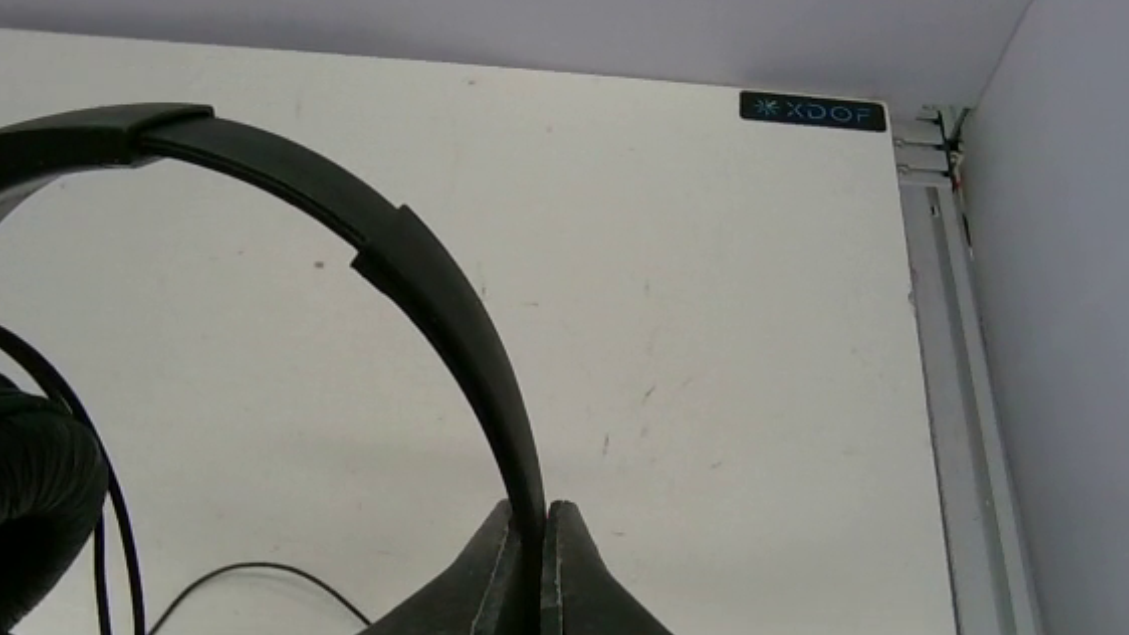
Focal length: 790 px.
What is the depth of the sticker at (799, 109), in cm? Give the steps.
True span ≈ 11.2 cm
Endpoints: (741, 104), (887, 118)
Apparent span = sqrt((887 - 741)^2 + (118 - 104)^2) = 147 px
Depth = focal length * true span / apparent span = 790 * 11.2 / 147 = 60.2 cm
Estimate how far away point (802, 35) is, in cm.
57.6
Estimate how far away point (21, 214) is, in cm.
54.0
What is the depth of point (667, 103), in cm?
60.1
